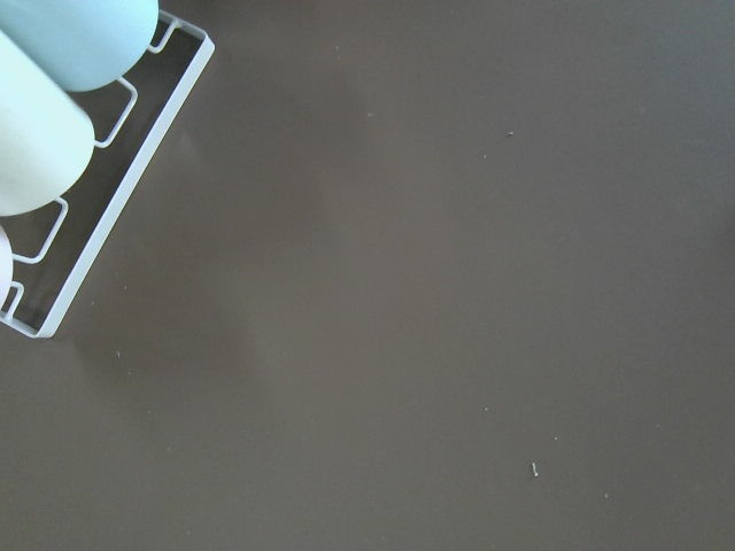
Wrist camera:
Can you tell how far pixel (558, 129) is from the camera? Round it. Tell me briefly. The estimated depth of pixel (558, 129) from the camera is 34 centimetres.
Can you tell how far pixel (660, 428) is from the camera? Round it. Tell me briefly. The estimated depth of pixel (660, 428) from the camera is 31 centimetres.
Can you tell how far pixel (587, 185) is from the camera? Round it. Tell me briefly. The estimated depth of pixel (587, 185) from the camera is 33 centimetres.
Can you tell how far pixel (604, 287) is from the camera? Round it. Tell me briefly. The estimated depth of pixel (604, 287) from the camera is 32 centimetres.
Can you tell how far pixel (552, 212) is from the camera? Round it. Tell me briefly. The estimated depth of pixel (552, 212) from the camera is 33 centimetres.
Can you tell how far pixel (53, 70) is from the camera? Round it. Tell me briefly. The estimated depth of pixel (53, 70) from the camera is 26 centimetres.
